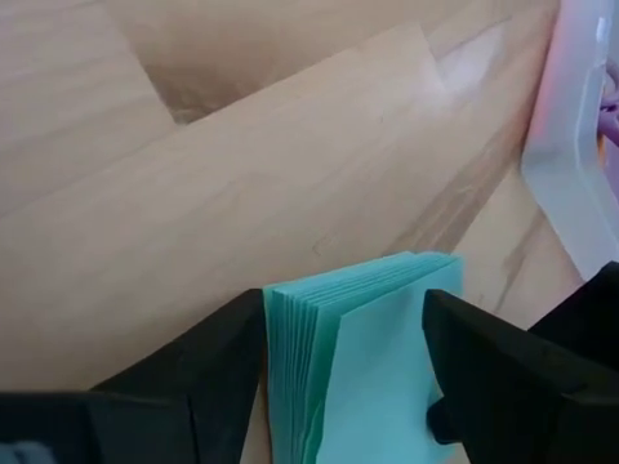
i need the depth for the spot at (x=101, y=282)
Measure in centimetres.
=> approx. 8.2 centimetres
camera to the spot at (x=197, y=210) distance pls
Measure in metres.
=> approx. 0.098 metres
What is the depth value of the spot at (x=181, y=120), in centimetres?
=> approx. 9.7 centimetres
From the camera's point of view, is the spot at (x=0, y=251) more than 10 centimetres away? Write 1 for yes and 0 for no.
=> 0
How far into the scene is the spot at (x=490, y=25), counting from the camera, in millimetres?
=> approx. 227 millimetres
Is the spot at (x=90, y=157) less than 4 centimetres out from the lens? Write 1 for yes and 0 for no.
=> 0
